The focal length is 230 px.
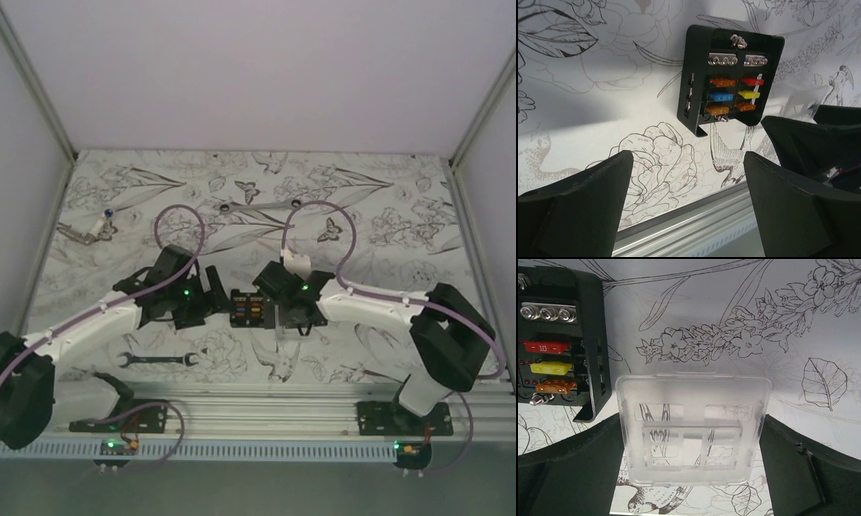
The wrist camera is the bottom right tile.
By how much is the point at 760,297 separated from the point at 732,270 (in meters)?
0.03

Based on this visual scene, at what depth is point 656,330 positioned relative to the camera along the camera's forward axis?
15.4cm

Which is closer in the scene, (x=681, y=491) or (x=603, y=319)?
(x=603, y=319)

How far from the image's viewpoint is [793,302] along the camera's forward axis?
0.14m

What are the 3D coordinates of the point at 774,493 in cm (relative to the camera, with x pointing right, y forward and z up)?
(4.3, 11.2, -5.4)

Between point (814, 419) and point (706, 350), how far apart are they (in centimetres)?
10.5

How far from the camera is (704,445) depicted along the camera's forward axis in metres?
0.14

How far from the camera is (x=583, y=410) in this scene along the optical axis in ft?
0.49

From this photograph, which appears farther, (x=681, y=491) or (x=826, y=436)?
(x=681, y=491)

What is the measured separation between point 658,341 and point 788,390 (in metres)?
0.10

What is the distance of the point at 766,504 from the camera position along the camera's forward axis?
21.9cm

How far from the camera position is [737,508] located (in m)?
0.22

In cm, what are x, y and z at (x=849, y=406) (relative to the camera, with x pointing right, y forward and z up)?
(12.7, 17.4, -1.5)

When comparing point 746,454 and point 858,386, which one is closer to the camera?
point 746,454

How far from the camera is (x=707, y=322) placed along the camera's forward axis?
15.1 centimetres

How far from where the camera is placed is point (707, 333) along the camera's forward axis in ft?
0.51

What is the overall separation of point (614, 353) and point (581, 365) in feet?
0.09

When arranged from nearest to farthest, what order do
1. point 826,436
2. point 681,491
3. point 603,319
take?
point 603,319
point 826,436
point 681,491

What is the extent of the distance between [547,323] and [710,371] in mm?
105

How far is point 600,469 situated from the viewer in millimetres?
104

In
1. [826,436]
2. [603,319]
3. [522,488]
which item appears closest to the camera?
[522,488]

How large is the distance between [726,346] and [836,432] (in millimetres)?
120

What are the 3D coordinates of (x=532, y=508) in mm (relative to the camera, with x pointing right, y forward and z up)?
(-45, 64, -35)
